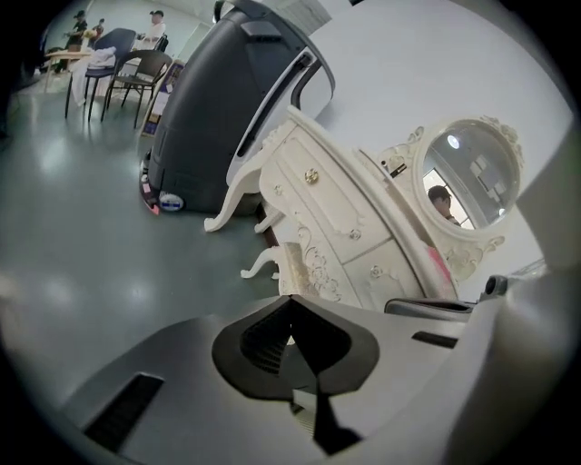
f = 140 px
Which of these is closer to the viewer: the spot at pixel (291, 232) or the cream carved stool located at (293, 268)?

the cream carved stool located at (293, 268)

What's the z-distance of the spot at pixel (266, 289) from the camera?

80.2 cm

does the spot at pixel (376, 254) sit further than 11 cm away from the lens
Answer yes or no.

yes

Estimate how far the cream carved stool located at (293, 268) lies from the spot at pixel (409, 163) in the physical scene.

65.7 cm

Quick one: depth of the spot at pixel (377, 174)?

44.9 cm

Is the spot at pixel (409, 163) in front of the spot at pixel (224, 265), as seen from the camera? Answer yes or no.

yes

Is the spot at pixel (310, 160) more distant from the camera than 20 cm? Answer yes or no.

yes

